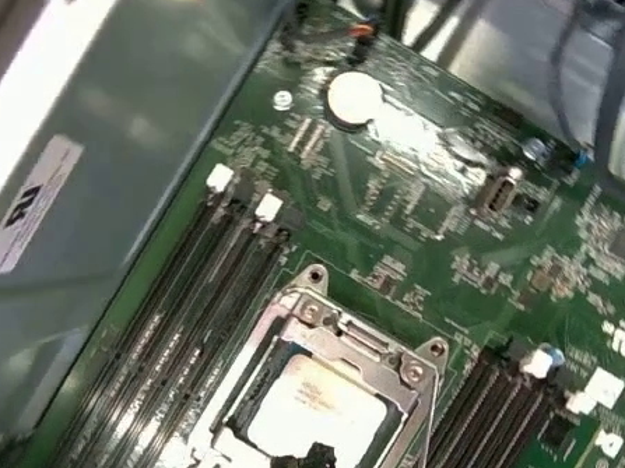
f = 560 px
What's the camera's distance to the surface at (406, 94), in cm? Answer in JSON.
Answer: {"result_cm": 22.6}
Find the distance between the surface at (392, 310) and the camera. Report lengths in cm. Answer in JSON.
Answer: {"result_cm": 22.2}
Distance to the surface at (420, 30) exceeds distance to the surface at (70, 208) by how much, in cm? Answer in JSON.
Answer: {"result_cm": 12.5}
From where this photo was taken, how far away is the surface at (594, 27), in cm? Answer in JSON.
Answer: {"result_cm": 24.8}
Depth reading at the surface at (501, 408), in cm? Answer in JSON.
Answer: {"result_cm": 22.1}
